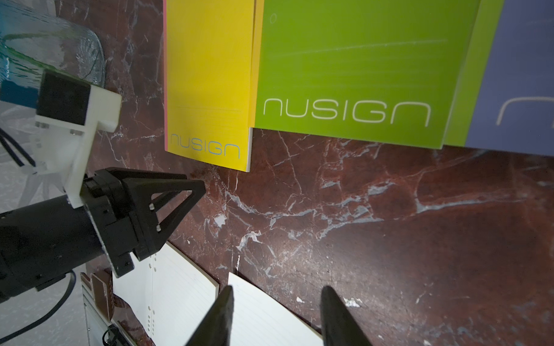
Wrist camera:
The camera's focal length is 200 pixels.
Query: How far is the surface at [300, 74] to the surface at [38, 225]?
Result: 21.9cm
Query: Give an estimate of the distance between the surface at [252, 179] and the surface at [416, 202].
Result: 14.0cm
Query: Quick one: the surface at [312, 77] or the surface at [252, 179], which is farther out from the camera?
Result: the surface at [252, 179]
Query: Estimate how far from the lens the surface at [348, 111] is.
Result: 14.3cm
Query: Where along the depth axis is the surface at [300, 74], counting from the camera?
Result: 16.1cm
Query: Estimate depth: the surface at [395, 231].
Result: 14.5cm
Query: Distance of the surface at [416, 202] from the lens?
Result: 13.7cm
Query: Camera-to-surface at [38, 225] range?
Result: 14.7cm
